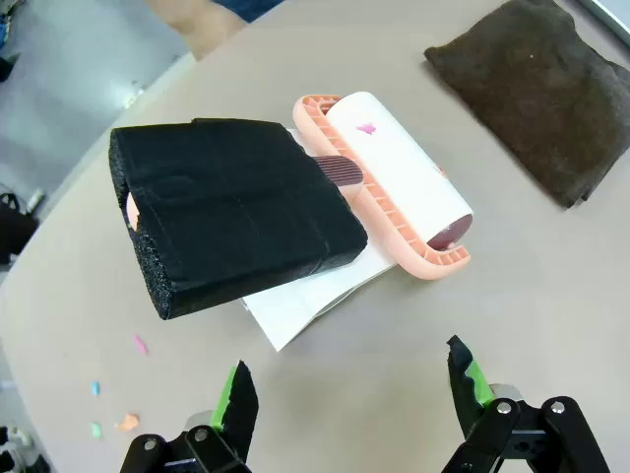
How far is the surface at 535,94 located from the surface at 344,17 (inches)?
That's roughly 7.3 inches.

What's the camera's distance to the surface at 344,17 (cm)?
Roughly 29.0 centimetres.

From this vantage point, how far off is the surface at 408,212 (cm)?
I'd estimate 18.1 centimetres.

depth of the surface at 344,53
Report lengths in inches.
Depth: 11.1 inches.

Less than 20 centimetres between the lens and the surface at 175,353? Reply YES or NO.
NO.

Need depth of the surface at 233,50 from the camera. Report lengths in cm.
Roughly 30.5 centimetres.

